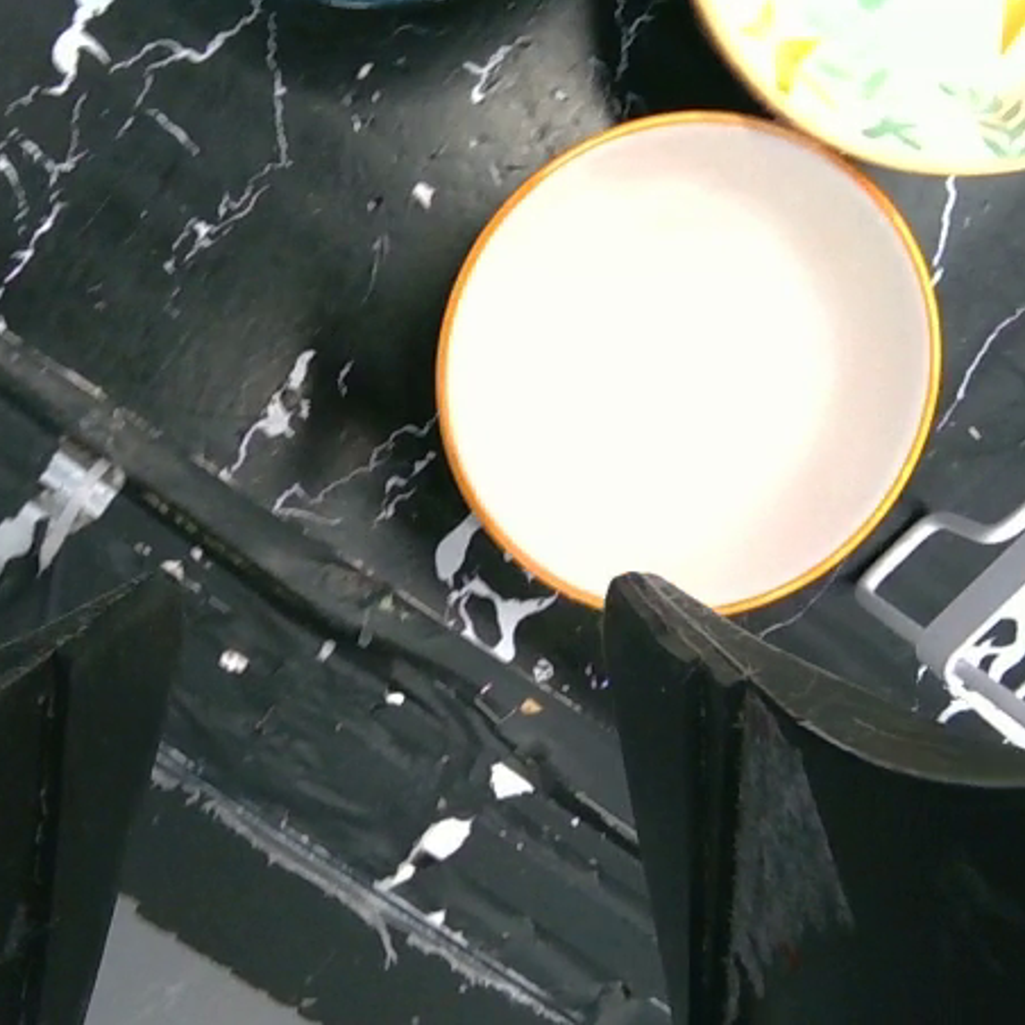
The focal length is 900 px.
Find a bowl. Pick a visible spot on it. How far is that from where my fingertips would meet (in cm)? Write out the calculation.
Where the fingertips would meet: at (393, 589), depth ~ 14.9 cm
Bowl: at (690, 366), depth ~ 22.9 cm
Ahead = object depth - fingertip depth = 22.9 - 14.9 = 8.0 cm
Right of the fingertips ~ 7.2 cm
Down from the fingertips ~ -4.8 cm
Straight-line distance = sqrt(ahead**2 + right**2 + down**2) = sqrt(8.0**2 + 7.2**2 + (-4.8)**2) = 11.8 cm
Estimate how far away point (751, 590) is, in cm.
21.0
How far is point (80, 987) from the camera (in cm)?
10.4
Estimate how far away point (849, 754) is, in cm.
7.1
